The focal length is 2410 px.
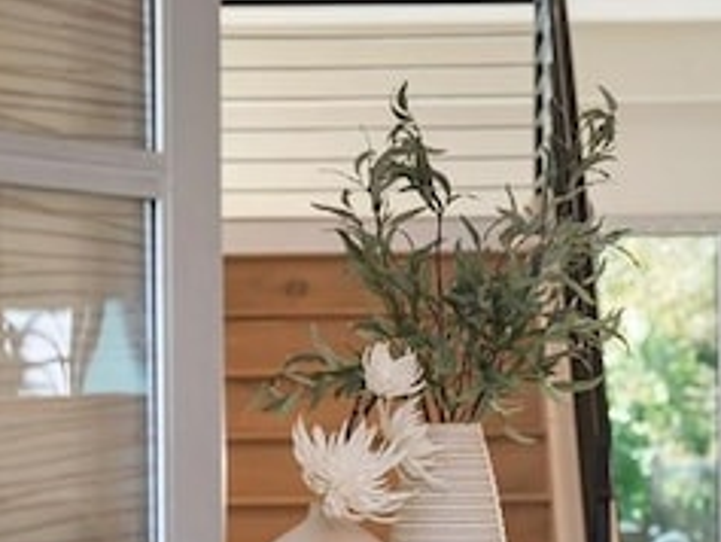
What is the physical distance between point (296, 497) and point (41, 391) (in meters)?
4.84

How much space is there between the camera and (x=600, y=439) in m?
5.86

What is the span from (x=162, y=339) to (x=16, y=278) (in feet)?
0.48

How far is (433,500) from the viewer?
3176 millimetres

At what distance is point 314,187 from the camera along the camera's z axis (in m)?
9.62

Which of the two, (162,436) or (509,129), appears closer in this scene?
(162,436)

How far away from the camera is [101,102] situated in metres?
1.95

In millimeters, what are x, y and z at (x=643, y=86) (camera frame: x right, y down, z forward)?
(1202, -781, 10271)

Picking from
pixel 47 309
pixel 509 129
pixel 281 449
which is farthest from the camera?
pixel 509 129

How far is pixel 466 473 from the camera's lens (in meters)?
3.21

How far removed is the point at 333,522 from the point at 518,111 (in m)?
7.04

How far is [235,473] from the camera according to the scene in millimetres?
6807

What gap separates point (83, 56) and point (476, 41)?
8.15 m

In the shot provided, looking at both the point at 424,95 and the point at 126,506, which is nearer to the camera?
the point at 126,506

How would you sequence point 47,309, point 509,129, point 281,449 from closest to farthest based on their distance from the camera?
1. point 47,309
2. point 281,449
3. point 509,129

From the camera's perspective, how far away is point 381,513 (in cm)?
303

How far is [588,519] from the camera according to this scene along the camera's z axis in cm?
596

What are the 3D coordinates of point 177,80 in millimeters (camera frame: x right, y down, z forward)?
(-149, -155, 1980)

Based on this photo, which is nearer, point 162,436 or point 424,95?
point 162,436

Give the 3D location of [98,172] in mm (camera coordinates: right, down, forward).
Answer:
(-206, -78, 1913)

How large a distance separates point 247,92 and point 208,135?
25.3ft

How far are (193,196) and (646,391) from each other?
866 centimetres

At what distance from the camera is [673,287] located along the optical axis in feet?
34.3
